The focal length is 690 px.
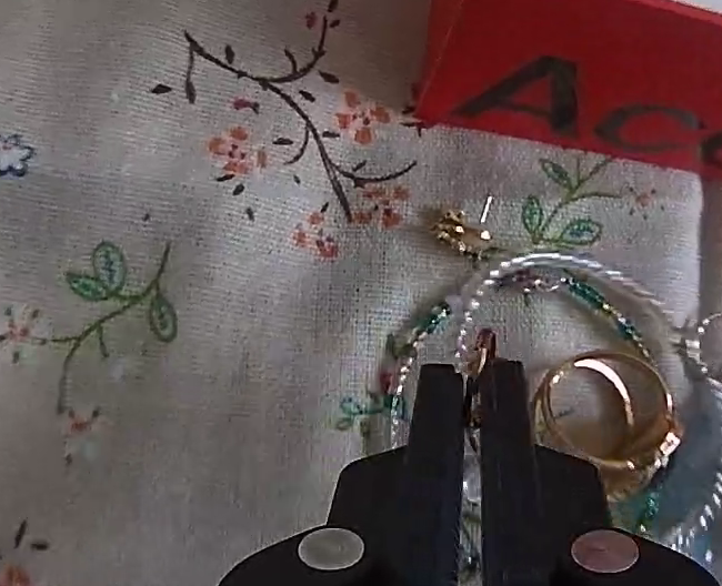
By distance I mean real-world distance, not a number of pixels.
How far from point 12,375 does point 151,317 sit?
2.8cm

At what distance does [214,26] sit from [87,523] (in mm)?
98

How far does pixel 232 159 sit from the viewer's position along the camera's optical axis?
0.152 m

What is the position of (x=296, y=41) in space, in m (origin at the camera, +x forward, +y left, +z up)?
(0.161, 0.014, 0.051)

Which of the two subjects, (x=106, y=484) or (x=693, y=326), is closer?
(x=106, y=484)

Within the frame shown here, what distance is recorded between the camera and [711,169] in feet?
0.548

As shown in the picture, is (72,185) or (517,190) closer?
(72,185)

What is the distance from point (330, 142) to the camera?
16.0cm

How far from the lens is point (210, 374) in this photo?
5.66 inches

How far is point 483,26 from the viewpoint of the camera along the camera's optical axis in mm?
128

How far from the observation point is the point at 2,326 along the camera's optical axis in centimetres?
13.6

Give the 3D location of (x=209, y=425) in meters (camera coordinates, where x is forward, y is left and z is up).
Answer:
(0.142, 0.027, -0.024)

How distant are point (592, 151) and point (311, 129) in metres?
0.060

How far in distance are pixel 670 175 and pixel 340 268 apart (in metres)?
0.077

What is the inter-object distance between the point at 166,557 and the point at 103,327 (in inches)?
1.63

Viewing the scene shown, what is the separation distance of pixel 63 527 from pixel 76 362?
29 millimetres

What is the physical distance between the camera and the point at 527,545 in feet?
0.277

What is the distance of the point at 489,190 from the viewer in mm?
163

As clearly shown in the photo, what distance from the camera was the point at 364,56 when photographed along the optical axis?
16.6cm

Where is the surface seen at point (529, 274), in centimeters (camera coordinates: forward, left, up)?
(16.0, -3.3, 0.3)

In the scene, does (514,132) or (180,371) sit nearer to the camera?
(180,371)
